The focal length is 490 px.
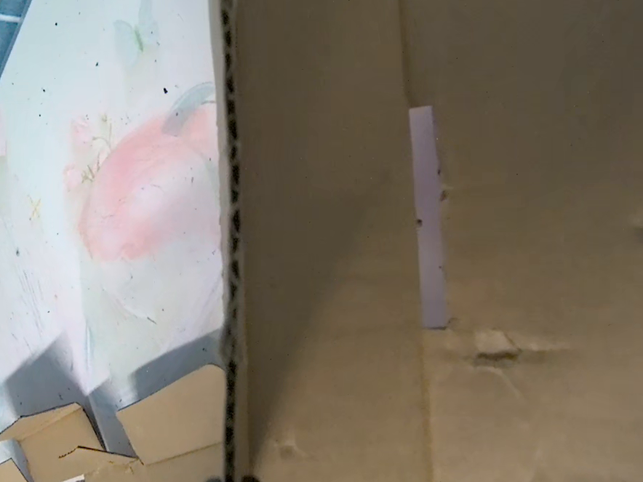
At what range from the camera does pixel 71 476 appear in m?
0.429

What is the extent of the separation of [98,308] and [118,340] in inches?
1.22

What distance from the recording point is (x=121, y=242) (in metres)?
0.340

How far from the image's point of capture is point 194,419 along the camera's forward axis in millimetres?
318

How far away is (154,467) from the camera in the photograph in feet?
1.160

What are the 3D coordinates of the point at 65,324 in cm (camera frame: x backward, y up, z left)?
(-40.0, -7.0, 22.5)

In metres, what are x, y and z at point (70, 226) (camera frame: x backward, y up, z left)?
(-0.375, 0.010, 0.208)

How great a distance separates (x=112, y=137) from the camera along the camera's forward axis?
0.329 metres

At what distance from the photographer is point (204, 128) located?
0.281 m

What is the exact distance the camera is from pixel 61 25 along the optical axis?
340mm

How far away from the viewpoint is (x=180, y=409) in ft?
1.055

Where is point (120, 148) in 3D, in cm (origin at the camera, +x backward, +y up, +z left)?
(-32.6, 6.1, 14.2)

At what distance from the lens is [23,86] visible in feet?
1.248
